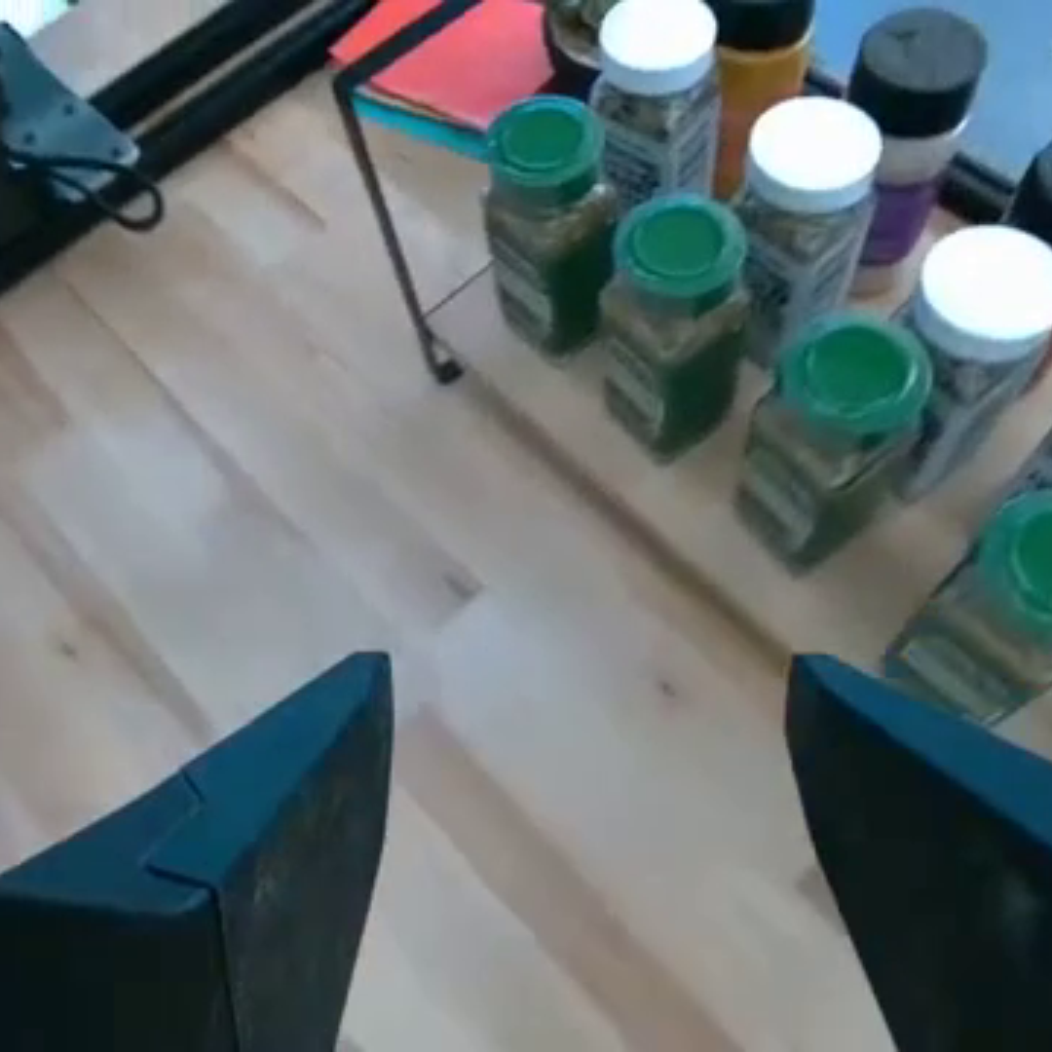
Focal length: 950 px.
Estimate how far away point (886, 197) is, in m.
0.379
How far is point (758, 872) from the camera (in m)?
0.373
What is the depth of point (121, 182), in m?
0.560
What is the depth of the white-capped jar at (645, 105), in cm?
35.4
